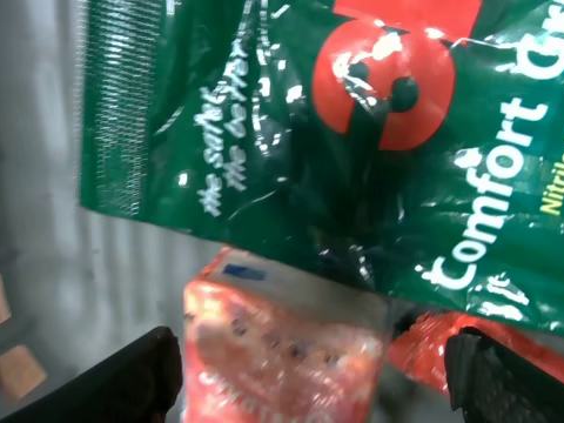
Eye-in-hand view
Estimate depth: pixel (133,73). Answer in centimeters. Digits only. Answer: 9.7
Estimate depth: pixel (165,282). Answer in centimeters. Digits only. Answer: 13.7
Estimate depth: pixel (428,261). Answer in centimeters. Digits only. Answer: 8.8
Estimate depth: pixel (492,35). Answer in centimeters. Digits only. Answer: 7.2
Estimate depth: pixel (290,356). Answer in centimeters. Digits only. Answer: 9.3
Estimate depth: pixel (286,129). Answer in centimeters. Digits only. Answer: 9.1
